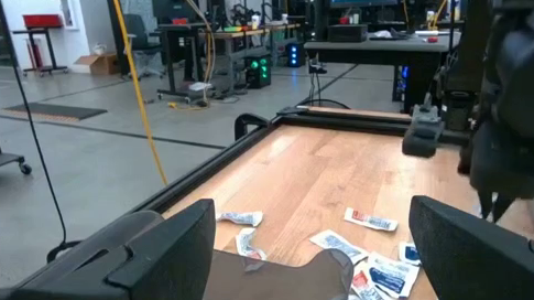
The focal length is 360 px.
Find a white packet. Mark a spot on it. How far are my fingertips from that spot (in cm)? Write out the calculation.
Where the fingertips would meet: pixel (310, 209), depth ≈ 11.0 cm
White packet: pixel (329, 240), depth ≈ 39.7 cm
Ahead = object depth − fingertip depth = 39.7 − 11.0 = 28.7 cm
Right of the fingertips ≈ 4.8 cm
Down from the fingertips ≈ 8.5 cm
Total distance = √(ahead² + right² + down²) = √(28.7² + 4.8² + 8.5²) = 30.3 cm
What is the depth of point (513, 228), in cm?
41.1
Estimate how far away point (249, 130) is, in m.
0.767
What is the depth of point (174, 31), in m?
4.495
